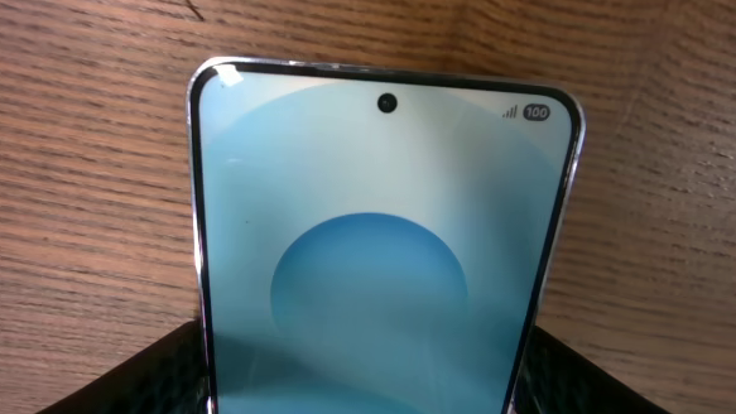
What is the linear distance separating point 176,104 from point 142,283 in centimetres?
4.2

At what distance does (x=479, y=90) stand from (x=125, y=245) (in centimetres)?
7.9

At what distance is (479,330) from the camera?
0.276ft

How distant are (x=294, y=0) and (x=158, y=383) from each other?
74 millimetres

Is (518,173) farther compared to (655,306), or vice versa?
(655,306)

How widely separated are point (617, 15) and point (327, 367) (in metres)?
0.09

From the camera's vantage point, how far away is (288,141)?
0.07m

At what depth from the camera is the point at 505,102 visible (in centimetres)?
6.9

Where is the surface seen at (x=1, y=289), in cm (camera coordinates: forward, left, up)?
(9.2, 8.3, -1.9)

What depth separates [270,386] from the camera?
90mm

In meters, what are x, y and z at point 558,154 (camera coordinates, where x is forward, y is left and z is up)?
(0.072, -0.034, 0.009)

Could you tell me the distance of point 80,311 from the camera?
0.308 feet

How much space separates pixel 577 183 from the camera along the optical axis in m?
0.09

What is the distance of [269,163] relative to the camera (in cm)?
7.2

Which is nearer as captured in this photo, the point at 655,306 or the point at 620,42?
the point at 620,42

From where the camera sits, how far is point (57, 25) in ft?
0.24

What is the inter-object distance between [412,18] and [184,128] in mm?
48

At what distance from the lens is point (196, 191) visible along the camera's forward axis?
7.5 cm

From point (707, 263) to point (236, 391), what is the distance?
110 millimetres

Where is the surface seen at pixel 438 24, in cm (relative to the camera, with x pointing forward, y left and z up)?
(7.4, -1.3, 3.3)
